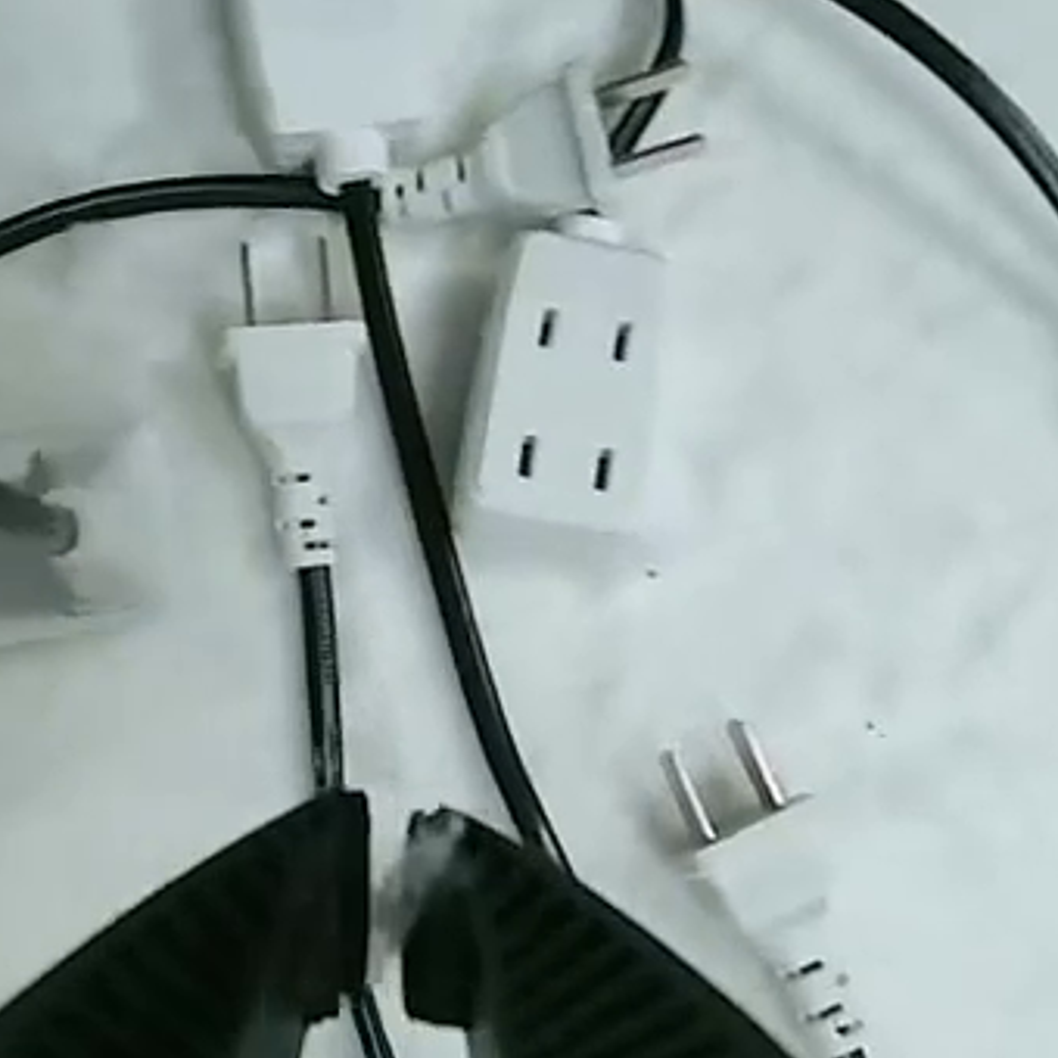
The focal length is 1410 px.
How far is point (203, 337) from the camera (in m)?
0.231
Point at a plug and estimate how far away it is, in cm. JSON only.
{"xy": [539, 166], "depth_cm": 23.3}
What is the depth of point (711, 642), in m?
0.232
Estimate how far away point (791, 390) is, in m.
0.241
